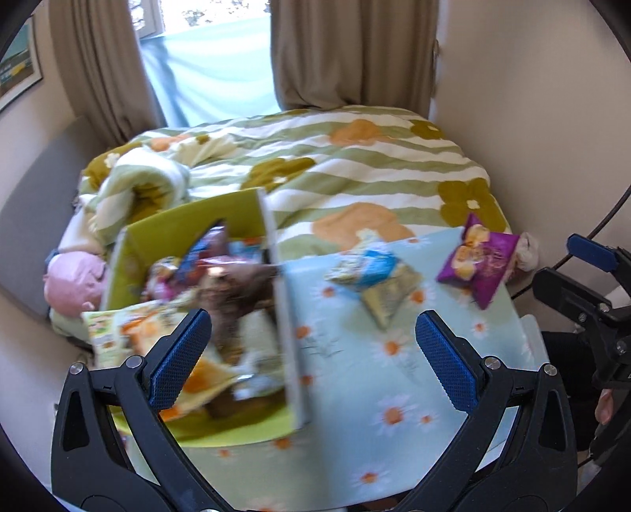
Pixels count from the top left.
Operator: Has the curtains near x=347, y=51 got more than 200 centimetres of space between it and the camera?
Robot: no
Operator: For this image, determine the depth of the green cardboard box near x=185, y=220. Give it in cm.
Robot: Close to 33.4 centimetres.
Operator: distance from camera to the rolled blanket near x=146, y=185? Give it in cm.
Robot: 46.7 centimetres from the camera.
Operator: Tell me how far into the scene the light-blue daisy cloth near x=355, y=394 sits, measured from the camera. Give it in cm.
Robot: About 27.4 centimetres from the camera.
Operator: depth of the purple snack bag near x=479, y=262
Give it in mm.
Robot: 304 millimetres, roughly.
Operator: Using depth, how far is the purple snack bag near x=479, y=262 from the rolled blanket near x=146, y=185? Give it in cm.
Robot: Roughly 69.0 centimetres in a straight line.
